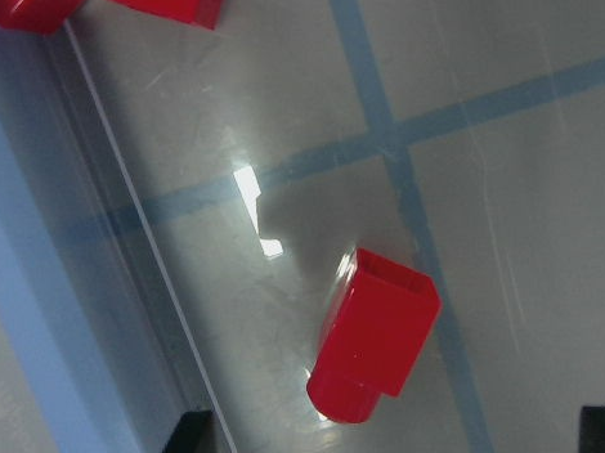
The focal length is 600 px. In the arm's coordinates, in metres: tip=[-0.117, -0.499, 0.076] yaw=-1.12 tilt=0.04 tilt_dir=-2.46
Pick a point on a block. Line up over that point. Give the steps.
Block: pixel (376, 341)
Spot straight below the gripper: (383, 356)
Gap right in the image ≈ -0.003 m
Gap up in the image ≈ 0.006 m
Image right, in the arm's axes = (cos(yaw), sin(yaw)) = (cos(-1.12), sin(-1.12)) = (0.436, -0.900)
Image up, in the arm's axes = (-sin(yaw), cos(yaw)) = (0.900, 0.436)
Move = gap right × image right + gap up × image up = -0.003 × (0.436, -0.900) + 0.006 × (0.900, 0.436) = (0.004, 0.005) m
New position = tip + move = (-0.117, -0.499) + (0.004, 0.005) = (-0.113, -0.494) m
Length of the move = √(0.004² + 0.005²) = 0.006 m
Lined up to begin with (within 0.02 m)? 0.006 < 0.02, so yes
